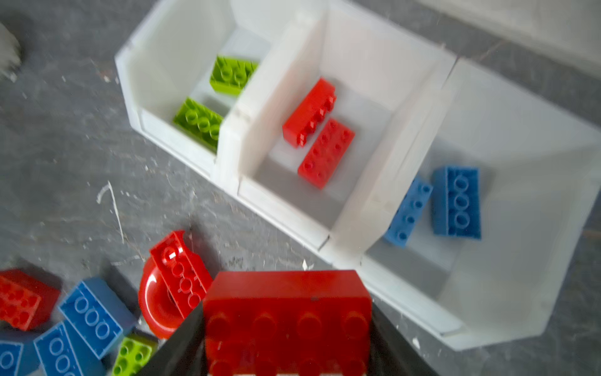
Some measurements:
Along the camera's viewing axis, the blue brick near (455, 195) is 19.8 centimeters out.
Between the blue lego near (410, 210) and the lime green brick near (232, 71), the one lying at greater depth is the lime green brick.
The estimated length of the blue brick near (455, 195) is 6.3 centimeters.
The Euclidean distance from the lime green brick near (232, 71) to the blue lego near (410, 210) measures 23.1 centimeters.
